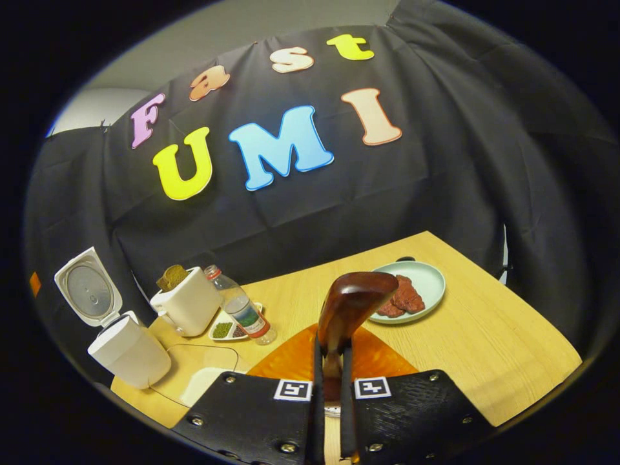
I'm trying to tell which is farther from the camera, the wooden table located at (484, 336) or the white toaster located at (190, 303). the white toaster
What depth would a depth sensor at the camera report for point (362, 351)? around 9.5 centimeters
depth of point (472, 343) around 21.0 centimeters
Looking at this photo, is the black cloth wall located at (367, 194) or the pale green plate located at (429, 284) farther from where the picture was taken? the black cloth wall
What's the depth to point (213, 170)? around 78.5 centimeters
distance from camera to point (227, 116)? around 72.6 centimeters
How far does the camera sit from point (462, 325)? around 25.9 centimeters
Work out how far the black cloth wall located at (367, 194) is from point (362, 351). around 73.3 centimeters
